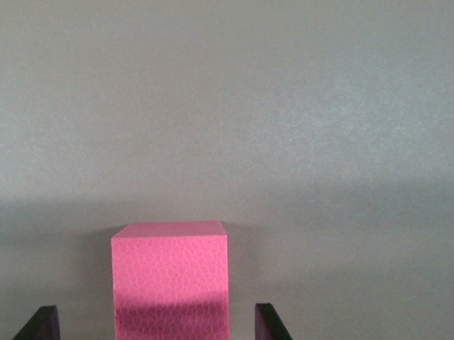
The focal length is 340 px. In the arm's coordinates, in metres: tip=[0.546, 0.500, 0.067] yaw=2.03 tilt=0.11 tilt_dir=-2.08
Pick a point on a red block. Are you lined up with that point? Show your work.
Red block: pixel (170, 281)
Spot straight below the gripper: (158, 305)
Gap right in the picture ≈ 0.007 m
Gap up in the picture ≈ 0.012 m
Picture right, in the arm's axes = (cos(yaw), sin(yaw)) = (cos(2.03), sin(2.03)) = (-0.443, 0.896)
Picture up, in the arm's axes = (-sin(yaw), cos(yaw)) = (-0.896, -0.443)
Move = gap right × picture right + gap up × picture up = 0.007 × (-0.443, 0.896) + 0.012 × (-0.896, -0.443) = (-0.014, 0.001) m
New position = tip + move = (0.546, 0.500) + (-0.014, 0.001) = (0.532, 0.501) m
Distance to move = √((-0.014)² + 0.001²) = 0.014 m
Lined up (within 0.02 m)? 0.014 < 0.02, so yes
